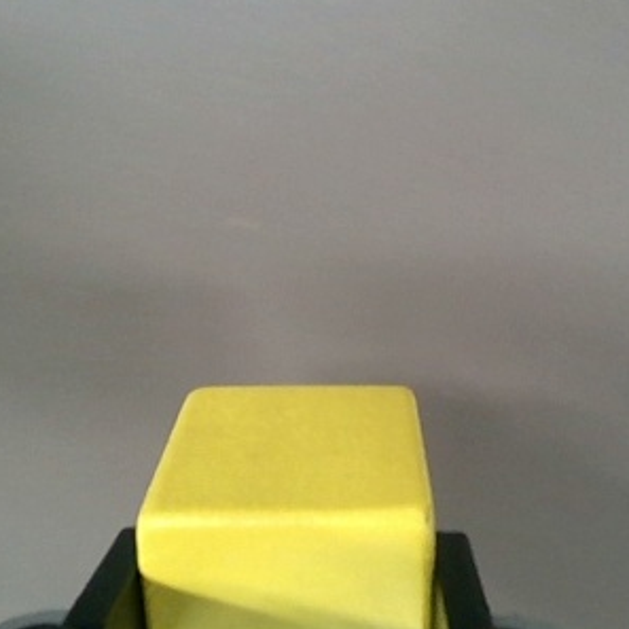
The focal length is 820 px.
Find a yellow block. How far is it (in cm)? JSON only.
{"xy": [284, 583], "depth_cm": 13.5}
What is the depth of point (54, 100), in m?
0.28
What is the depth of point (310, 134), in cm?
27.0
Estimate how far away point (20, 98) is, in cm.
27.8
